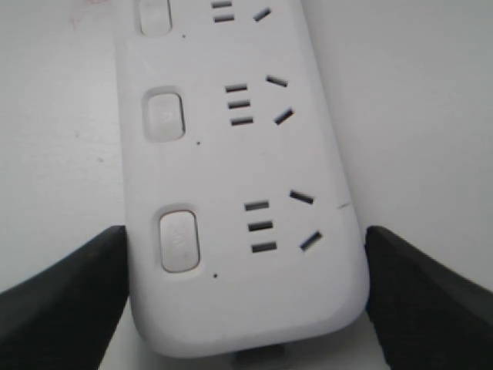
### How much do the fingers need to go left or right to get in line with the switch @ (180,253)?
left by 20 millimeters

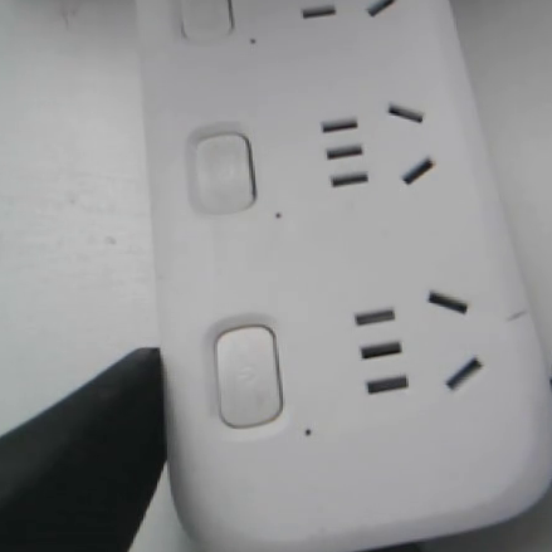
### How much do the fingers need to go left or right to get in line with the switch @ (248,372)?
left by 21 millimeters

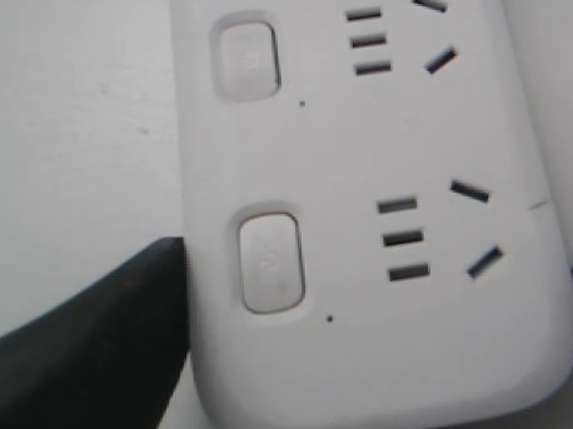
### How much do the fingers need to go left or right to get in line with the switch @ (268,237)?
left by 21 millimeters

